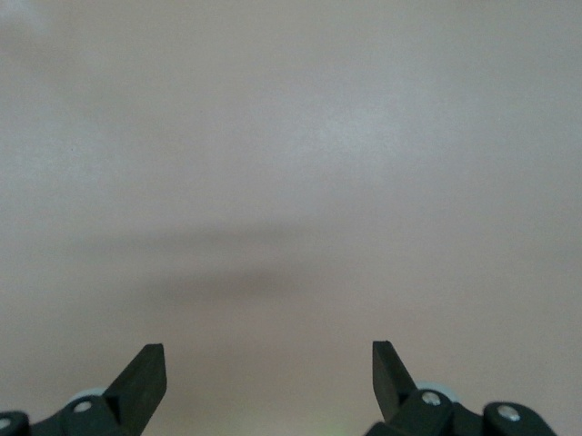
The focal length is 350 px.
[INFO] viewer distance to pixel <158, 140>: 61.2 centimeters
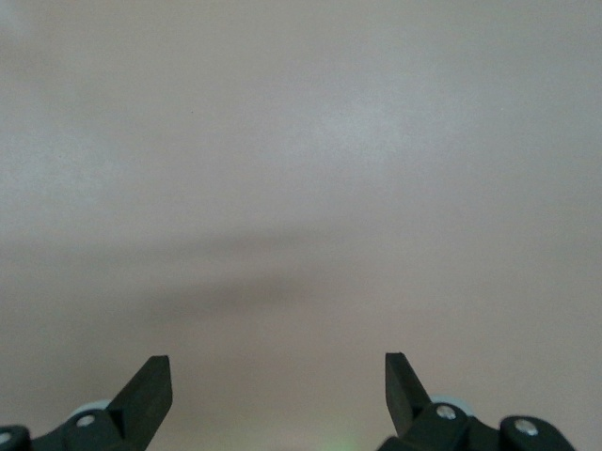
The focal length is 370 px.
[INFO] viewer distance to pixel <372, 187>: 61.4 centimeters
